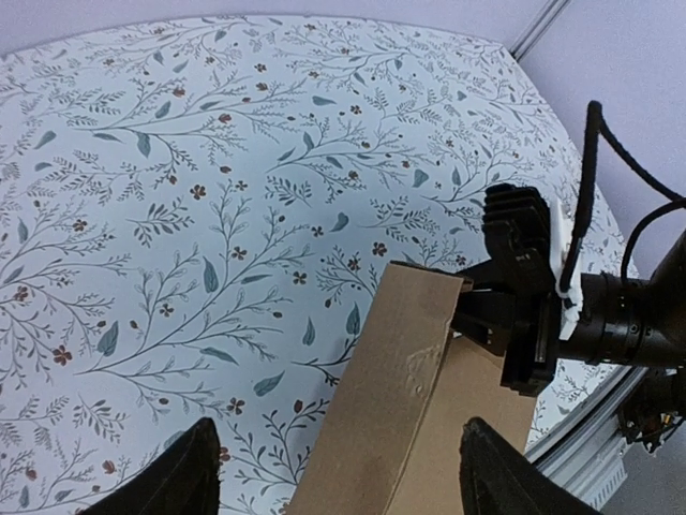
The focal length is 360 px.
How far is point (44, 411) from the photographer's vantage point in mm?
225

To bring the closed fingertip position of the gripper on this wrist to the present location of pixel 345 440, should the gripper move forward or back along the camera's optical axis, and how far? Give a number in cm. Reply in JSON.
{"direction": "forward", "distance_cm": 7.6}

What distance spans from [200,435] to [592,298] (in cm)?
20.6

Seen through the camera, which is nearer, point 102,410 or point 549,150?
point 102,410

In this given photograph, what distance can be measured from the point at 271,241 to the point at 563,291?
0.893 feet

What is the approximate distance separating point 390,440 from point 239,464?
0.572ft

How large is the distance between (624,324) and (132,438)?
14.40 inches

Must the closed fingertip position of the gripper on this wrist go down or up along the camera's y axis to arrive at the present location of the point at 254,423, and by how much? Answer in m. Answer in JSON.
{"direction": "down", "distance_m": 0.093}

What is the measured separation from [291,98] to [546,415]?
0.510 meters

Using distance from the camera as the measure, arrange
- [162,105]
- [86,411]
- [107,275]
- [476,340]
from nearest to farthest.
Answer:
[476,340] < [86,411] < [107,275] < [162,105]

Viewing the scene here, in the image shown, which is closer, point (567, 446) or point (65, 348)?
point (65, 348)

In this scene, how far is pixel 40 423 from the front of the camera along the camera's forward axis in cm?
21.9

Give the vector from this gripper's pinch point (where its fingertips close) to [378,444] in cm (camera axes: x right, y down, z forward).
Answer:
(1.9, 4.1, 6.9)

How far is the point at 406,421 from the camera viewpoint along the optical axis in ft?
0.533

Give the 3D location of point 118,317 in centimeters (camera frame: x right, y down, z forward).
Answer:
(-19.6, 5.7, 28.0)

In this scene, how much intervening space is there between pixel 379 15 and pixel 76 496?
80.0 centimetres

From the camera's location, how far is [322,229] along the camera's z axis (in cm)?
37.5

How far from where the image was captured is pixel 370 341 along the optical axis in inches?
7.61

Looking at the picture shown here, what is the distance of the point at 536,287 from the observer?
15.0 cm

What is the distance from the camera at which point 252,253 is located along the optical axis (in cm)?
34.3

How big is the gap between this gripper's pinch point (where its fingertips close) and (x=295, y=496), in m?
0.102

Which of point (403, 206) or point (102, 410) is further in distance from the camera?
point (403, 206)

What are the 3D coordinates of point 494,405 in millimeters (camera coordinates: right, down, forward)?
(132, 130, 274)

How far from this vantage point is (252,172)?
378mm

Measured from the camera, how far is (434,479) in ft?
0.804

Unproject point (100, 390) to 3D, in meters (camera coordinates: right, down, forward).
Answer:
(-0.205, 0.118, 0.252)

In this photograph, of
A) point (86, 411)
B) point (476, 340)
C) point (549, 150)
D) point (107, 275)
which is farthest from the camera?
point (549, 150)
